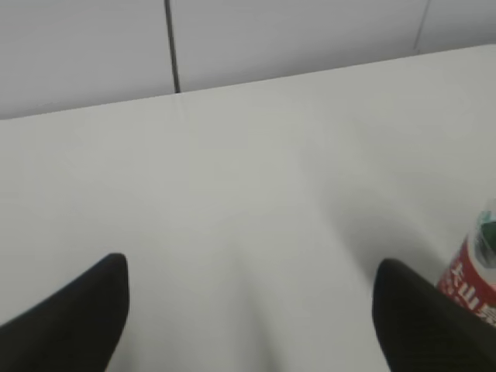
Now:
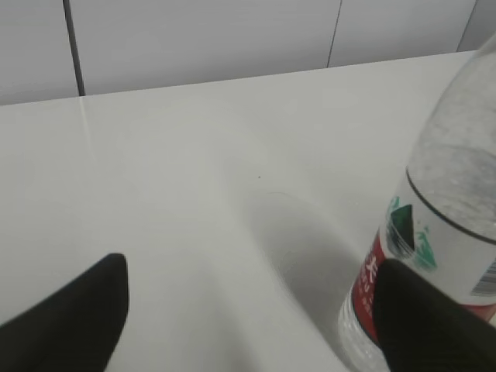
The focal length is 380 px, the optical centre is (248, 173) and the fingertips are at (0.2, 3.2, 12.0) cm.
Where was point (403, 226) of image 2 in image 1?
[493, 240]
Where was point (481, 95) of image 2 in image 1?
out of view
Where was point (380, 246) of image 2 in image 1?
[467, 253]
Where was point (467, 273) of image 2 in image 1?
out of view
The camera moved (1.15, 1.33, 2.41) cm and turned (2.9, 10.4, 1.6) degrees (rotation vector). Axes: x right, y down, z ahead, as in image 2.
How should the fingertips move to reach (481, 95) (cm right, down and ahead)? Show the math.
Match in image 1: out of view, so can't triangulate
Depth ≈ 13.1 cm
Right of the camera = (x - centre x) × depth / focal length = (481 - 248) × 13.1 / 380 = 8.0 cm
Down from the camera = (y - centre y) × depth / focal length = (95 - 173) × 13.1 / 380 = -2.7 cm
From the fingertips = (right, down, depth) - fingertips = (8.0, -2.7, 13.1) - (0.2, 3.2, 12.0) = (7.8, -5.9, 1.1) cm
Between the fingers? no
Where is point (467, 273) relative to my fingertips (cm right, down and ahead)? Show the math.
Match in image 1: out of view, so can't triangulate
Depth ≈ 14.5 cm
Right of the camera = (x - centre x) × depth / focal length = (467 - 248) × 14.5 / 380 = 8.4 cm
Down from the camera = (y - centre y) × depth / focal length = (273 - 173) × 14.5 / 380 = 3.8 cm
From the fingertips = (right, down, depth) - fingertips = (8.4, 3.8, 14.5) - (0.2, 3.2, 12.0) = (8.2, 0.6, 2.5) cm
Between the fingers? no
